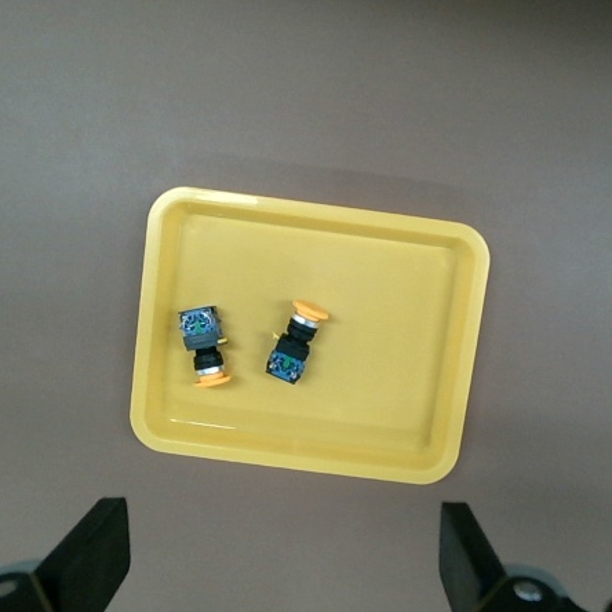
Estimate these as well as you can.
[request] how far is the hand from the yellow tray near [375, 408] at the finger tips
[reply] The gap is 40.2 cm.
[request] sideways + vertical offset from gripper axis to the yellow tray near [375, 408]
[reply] Go 6.6 cm right and 7.8 cm down.
